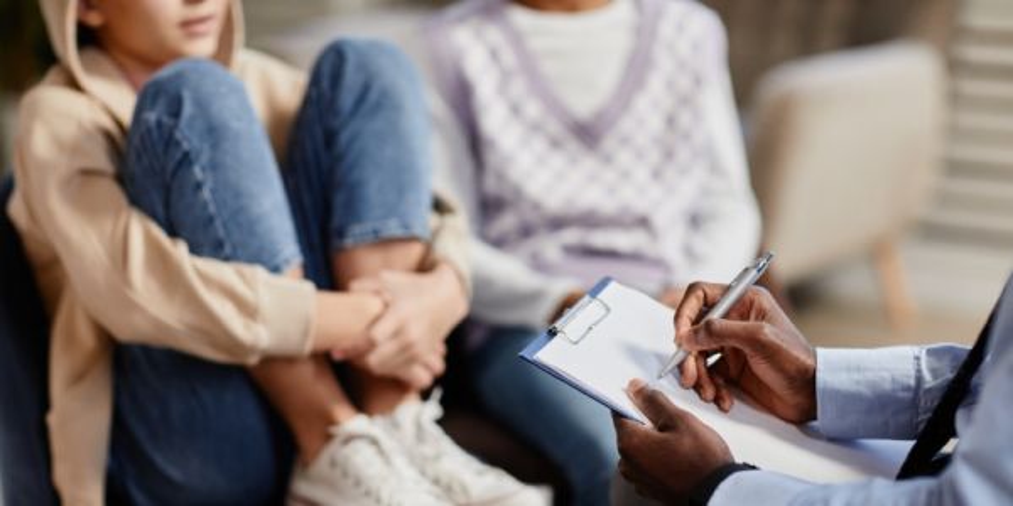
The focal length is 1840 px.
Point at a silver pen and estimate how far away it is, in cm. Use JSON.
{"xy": [725, 302], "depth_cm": 144.1}
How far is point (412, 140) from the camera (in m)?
1.834
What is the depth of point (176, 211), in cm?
170.1
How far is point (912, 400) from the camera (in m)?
1.492
